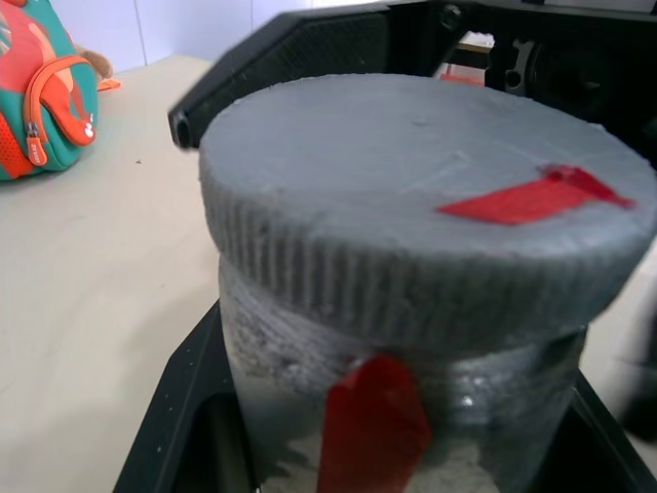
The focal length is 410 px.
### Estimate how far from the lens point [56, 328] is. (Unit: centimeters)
21.3 cm.

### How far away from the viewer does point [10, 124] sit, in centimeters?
27.8 cm.

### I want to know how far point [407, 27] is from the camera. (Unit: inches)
3.7 in.

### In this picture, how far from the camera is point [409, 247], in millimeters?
49 mm.

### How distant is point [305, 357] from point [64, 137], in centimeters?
33.8 cm.

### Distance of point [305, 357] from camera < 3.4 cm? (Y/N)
N.

